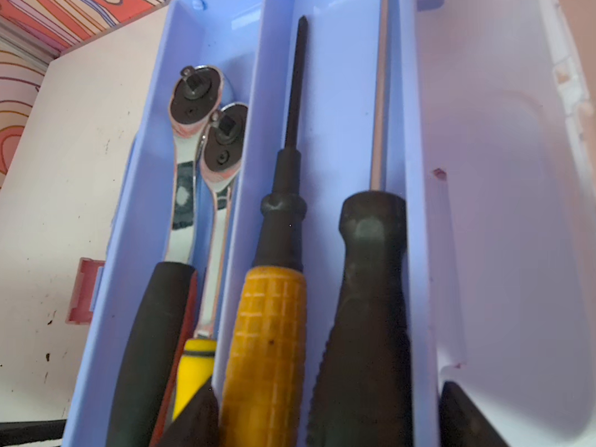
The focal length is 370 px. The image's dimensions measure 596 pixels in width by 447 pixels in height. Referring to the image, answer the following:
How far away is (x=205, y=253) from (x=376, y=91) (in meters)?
0.09

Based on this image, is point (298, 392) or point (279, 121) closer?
point (298, 392)

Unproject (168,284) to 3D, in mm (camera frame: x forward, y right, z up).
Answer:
(143, -47, -20)

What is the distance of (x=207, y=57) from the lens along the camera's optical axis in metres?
0.21

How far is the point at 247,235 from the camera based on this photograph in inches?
5.21

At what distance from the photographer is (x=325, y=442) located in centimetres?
8.8

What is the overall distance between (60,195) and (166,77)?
17.30 inches

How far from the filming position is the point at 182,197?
0.537ft

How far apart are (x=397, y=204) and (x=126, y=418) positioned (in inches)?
4.06

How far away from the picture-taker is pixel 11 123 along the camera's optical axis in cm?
73.2

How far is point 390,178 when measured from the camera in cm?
13.1

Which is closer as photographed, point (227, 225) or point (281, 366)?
point (281, 366)

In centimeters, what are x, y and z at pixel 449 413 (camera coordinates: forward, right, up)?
(8.3, 3.3, -3.9)

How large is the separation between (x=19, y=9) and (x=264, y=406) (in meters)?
0.84

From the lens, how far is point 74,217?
50.3cm

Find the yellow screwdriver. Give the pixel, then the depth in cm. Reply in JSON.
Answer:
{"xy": [265, 366], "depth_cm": 10.6}

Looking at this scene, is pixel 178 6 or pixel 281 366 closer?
pixel 281 366

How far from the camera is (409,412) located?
0.09 metres
